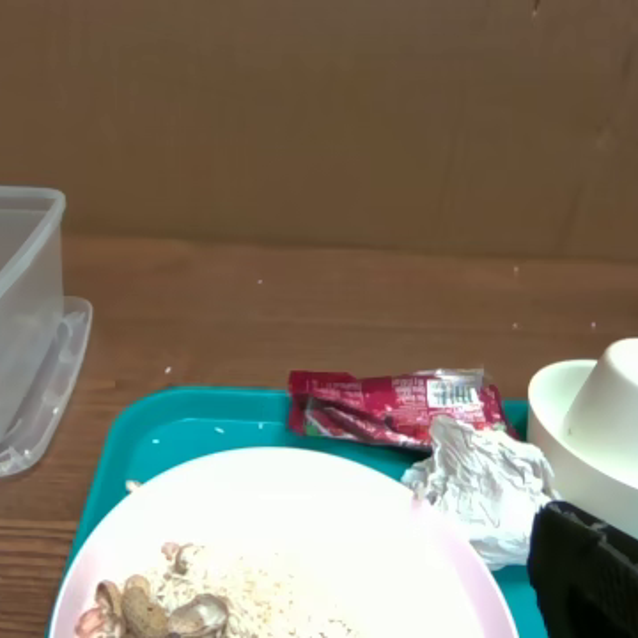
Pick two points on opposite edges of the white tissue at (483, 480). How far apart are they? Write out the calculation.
True span ≈ 5.0 cm
Endpoints: (461, 525), (506, 435)
Apparent span = √((506 - 461)² + (525 - 435)²) = 101 px
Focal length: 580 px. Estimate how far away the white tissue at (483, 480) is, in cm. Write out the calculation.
Distance = focal length · true span / apparent span = 580 · 5.0 / 101 = 28.7 cm
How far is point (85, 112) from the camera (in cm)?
54.7
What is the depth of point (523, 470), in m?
0.279
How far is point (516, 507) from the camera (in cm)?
27.3
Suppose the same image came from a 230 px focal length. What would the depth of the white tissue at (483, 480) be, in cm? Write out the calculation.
Distance = focal length · true span / apparent span = 230 · 5.0 / 101 = 11.4 cm
